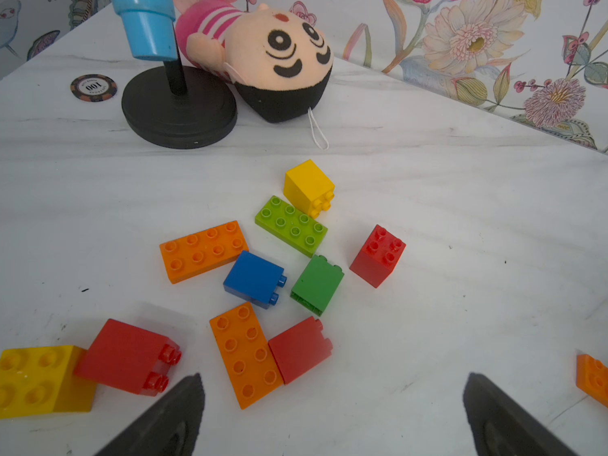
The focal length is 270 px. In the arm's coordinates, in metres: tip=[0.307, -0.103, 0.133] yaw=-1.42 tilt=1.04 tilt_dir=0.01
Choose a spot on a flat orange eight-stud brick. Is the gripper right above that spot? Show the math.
Flat orange eight-stud brick: pixel (243, 353)
Spot straight below the gripper: (294, 405)
Offset right in the image ≈ -0.041 m
Offset up in the image ≈ 0.029 m
Image right, in the arm's axes = (cos(yaw), sin(yaw)) = (cos(-1.42), sin(-1.42)) = (0.150, -0.989)
Image up, in the arm's axes = (-sin(yaw), cos(yaw)) = (0.989, 0.150)
Move = offset right × image right + offset up × image up = -0.041 × (0.150, -0.989) + 0.029 × (0.989, 0.150) = (0.023, 0.045) m
Target = tip + move = (0.307, -0.103) + (0.023, 0.045) = (0.330, -0.058) m
Distance to move = √(0.023² + 0.045²) = 0.051 m
Lined up (within 0.02 m)? 0.051 ≥ 0.02, so no
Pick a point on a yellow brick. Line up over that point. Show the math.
Yellow brick: pixel (35, 382)
Spot straight below the gripper: (294, 405)
Offset right in the image ≈ -0.142 m
Offset up in the image ≈ 0.007 m
Image right, in the arm's axes = (cos(yaw), sin(yaw)) = (cos(-1.42), sin(-1.42)) = (0.150, -0.989)
Image up, in the arm's axes = (-sin(yaw), cos(yaw)) = (0.989, 0.150)
Move = offset right × image right + offset up × image up = -0.142 × (0.150, -0.989) + 0.007 × (0.989, 0.150) = (-0.014, 0.141) m
Target = tip + move = (0.307, -0.103) + (-0.014, 0.141) = (0.293, 0.038) m
Distance to move = √((-0.014)² + 0.141²) = 0.142 m
Already lined up (within 0.02 m)? 0.142 ≥ 0.02, so no
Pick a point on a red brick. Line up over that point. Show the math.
Red brick: pixel (301, 355)
Spot straight below the gripper: (294, 405)
Offset right in the image ≈ 0.000 m
Offset up in the image ≈ 0.029 m
Image right, in the arm's axes = (cos(yaw), sin(yaw)) = (cos(-1.42), sin(-1.42)) = (0.150, -0.989)
Image up, in the arm's axes = (-sin(yaw), cos(yaw)) = (0.989, 0.150)
Move = offset right × image right + offset up × image up = 0.000 × (0.150, -0.989) + 0.029 × (0.989, 0.150) = (0.029, 0.004) m
Target = tip + move = (0.307, -0.103) + (0.029, 0.004) = (0.336, -0.099) m
Distance to move = √(0.029² + 0.004²) = 0.029 m
Already lined up (within 0.02 m)? 0.029 ≥ 0.02, so no
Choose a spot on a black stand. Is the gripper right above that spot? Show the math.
Black stand: pixel (178, 110)
Spot straight below the gripper: (294, 405)
Offset right in the image ≈ -0.141 m
Offset up in the image ≈ 0.245 m
Image right, in the arm's axes = (cos(yaw), sin(yaw)) = (cos(-1.42), sin(-1.42)) = (0.150, -0.989)
Image up, in the arm's axes = (-sin(yaw), cos(yaw)) = (0.989, 0.150)
Move = offset right × image right + offset up × image up = -0.141 × (0.150, -0.989) + 0.245 × (0.989, 0.150) = (0.221, 0.176) m
Target = tip + move = (0.307, -0.103) + (0.221, 0.176) = (0.528, 0.073) m
Distance to move = √(0.221² + 0.176²) = 0.283 m
Lined up (within 0.02 m)? 0.283 ≥ 0.02, so no
